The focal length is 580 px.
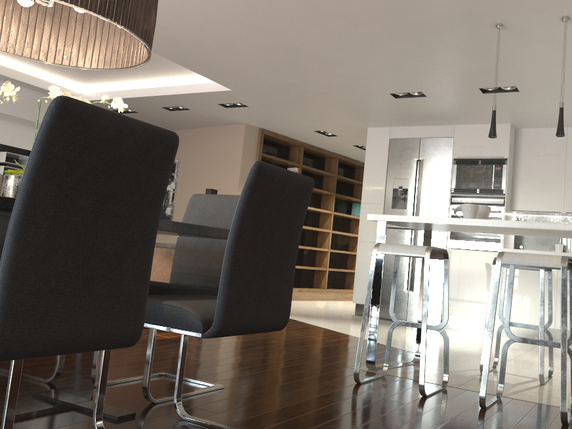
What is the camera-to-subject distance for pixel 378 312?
3.68 meters

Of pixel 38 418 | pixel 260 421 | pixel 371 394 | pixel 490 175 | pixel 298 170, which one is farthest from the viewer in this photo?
pixel 298 170

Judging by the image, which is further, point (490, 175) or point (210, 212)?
point (490, 175)

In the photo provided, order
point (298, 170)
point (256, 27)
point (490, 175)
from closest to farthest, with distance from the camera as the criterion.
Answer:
point (256, 27) → point (490, 175) → point (298, 170)

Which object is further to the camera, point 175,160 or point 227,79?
point 175,160

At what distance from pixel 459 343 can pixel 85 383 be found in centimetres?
388

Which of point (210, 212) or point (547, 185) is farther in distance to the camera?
point (547, 185)

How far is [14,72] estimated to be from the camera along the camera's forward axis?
733cm

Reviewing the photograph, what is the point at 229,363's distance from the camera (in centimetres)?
356

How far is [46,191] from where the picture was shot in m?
1.28

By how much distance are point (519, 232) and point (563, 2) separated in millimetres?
1554

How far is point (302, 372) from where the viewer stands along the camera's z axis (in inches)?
136

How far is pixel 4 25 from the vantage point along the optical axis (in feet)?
7.33

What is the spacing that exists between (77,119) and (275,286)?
3.15ft

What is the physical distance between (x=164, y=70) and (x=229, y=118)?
1431mm

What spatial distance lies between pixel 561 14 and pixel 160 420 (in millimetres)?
3534

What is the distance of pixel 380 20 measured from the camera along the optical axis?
427 cm

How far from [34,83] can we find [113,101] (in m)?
5.80

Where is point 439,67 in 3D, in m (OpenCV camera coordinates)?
(1.40, -1.33, 5.10)

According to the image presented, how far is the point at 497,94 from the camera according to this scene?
5.63 m

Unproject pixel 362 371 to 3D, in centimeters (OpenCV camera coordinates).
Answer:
(48, 98, 362)

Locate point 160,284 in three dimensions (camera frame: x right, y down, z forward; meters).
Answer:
(-0.57, 0.32, 2.75)

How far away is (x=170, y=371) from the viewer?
322 cm
